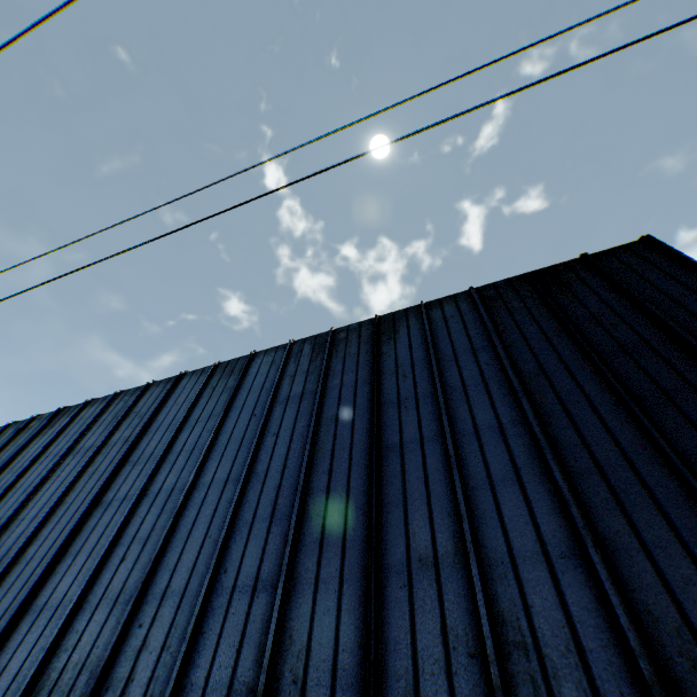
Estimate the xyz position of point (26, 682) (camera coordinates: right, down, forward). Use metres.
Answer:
(-5.11, 5.33, 5.79)

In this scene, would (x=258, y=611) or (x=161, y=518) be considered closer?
(x=258, y=611)

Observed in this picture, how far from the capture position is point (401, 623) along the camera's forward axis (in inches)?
183

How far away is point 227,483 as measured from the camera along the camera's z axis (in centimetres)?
788

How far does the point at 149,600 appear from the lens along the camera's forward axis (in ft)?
20.7

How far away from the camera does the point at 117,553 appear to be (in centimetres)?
744

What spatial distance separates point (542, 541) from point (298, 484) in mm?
4253

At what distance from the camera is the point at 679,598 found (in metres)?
3.88

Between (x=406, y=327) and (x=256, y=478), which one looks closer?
(x=256, y=478)

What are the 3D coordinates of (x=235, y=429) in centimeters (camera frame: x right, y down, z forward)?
(-286, 208, 932)

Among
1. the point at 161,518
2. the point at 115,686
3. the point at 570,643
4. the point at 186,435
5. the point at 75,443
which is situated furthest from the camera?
the point at 75,443

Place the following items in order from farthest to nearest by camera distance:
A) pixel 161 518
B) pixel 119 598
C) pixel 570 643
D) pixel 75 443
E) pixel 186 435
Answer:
pixel 75 443 → pixel 186 435 → pixel 161 518 → pixel 119 598 → pixel 570 643

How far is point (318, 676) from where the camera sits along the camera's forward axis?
452cm

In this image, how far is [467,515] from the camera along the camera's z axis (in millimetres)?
5426

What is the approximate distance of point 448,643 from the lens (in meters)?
4.31

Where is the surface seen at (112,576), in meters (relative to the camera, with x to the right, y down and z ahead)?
(-4.52, 4.39, 7.01)

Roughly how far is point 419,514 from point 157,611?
466cm

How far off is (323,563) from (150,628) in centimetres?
305

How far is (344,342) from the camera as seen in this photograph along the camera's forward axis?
10.7 meters

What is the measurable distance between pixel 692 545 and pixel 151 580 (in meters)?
8.19

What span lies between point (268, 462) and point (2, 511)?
851cm

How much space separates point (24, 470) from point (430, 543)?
13.0 m
